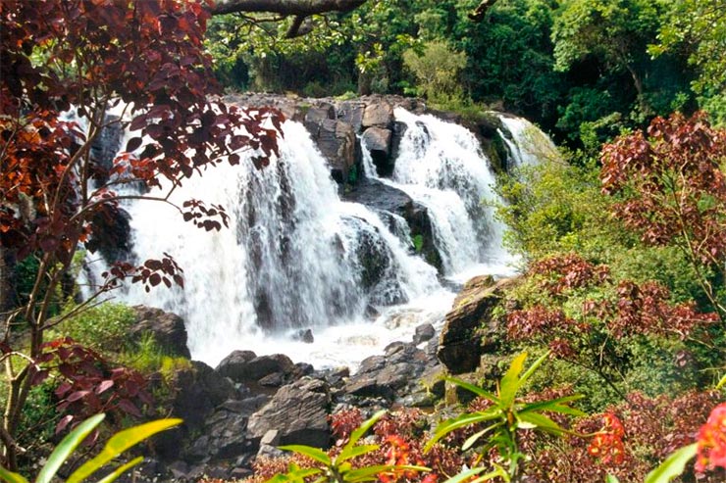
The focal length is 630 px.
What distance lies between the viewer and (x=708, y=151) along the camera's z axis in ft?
13.3

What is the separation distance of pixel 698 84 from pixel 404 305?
6.65 m

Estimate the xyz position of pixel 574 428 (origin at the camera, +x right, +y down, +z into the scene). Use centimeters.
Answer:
(119, 105, 353)

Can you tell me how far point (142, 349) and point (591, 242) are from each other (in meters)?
6.12

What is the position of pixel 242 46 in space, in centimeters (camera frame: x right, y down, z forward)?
(-113, -184, 592)

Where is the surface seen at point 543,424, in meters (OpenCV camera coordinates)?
(0.33, 0.34, 1.15)

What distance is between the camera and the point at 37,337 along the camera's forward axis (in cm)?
248

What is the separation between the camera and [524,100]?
26.7m

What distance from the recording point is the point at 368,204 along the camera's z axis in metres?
15.1

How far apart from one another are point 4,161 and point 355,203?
40.2 feet

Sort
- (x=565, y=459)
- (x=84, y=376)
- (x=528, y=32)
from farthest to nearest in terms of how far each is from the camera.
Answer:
(x=528, y=32) > (x=565, y=459) > (x=84, y=376)

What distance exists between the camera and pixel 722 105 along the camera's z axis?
725 inches

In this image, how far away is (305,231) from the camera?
13.3 m

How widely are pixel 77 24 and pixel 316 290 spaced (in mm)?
10484

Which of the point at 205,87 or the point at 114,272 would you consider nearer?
the point at 205,87

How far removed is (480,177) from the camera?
17703mm

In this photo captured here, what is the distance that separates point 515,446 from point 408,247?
13.1 m

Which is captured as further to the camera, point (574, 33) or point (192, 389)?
point (574, 33)

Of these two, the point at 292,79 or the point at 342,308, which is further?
the point at 292,79

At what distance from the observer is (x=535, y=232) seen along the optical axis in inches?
402

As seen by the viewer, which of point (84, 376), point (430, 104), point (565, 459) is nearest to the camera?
point (84, 376)

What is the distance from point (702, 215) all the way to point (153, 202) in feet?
35.7

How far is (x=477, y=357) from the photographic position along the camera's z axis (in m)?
7.84
